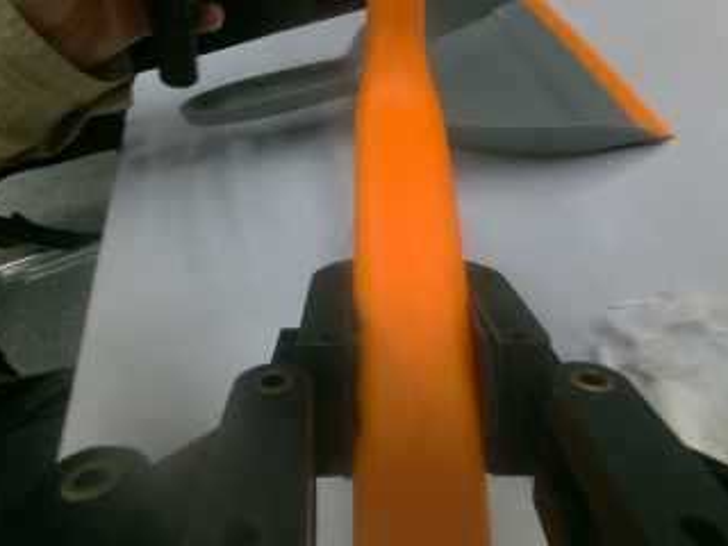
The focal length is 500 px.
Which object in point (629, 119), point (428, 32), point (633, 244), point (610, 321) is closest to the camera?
point (610, 321)

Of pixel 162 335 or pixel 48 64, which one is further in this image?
pixel 48 64

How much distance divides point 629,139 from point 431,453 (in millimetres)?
234

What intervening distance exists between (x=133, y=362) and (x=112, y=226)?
4.22 inches

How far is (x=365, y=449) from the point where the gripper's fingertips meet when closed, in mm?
42

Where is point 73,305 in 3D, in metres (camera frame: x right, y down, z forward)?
(-0.747, 0.085, 1.263)

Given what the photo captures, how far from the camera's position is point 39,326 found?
4.074ft

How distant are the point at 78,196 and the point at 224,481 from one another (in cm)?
173.4

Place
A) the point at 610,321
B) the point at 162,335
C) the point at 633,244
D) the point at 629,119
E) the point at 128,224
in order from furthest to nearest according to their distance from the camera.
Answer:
1. the point at 128,224
2. the point at 629,119
3. the point at 162,335
4. the point at 633,244
5. the point at 610,321

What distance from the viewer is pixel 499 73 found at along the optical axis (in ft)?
1.032

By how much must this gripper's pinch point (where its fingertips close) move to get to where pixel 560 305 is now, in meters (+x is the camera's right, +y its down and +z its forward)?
(0.074, 0.007, 0.093)

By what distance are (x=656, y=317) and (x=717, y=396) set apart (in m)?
0.034

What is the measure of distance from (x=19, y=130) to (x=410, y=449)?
0.325m

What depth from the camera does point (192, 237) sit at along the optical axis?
0.277 metres

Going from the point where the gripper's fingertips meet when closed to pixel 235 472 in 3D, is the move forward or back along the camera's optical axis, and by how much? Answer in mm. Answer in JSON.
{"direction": "back", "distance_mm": 60}

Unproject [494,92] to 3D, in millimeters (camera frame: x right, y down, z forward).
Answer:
(81, -112, 304)

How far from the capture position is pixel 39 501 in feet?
0.168

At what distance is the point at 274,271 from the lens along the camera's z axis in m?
0.249

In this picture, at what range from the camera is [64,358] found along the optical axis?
1.161 meters

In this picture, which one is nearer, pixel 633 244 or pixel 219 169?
pixel 633 244

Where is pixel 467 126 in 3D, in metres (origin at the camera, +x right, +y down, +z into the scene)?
(0.053, -0.075, 0.252)

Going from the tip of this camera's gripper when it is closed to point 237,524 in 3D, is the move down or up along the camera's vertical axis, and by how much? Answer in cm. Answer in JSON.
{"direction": "down", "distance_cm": 1.7}

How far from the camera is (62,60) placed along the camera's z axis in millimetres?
262

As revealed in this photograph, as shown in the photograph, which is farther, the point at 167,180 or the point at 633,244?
the point at 167,180

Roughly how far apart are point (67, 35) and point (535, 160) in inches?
10.10

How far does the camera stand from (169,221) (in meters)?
0.290

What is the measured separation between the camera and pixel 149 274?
266 mm
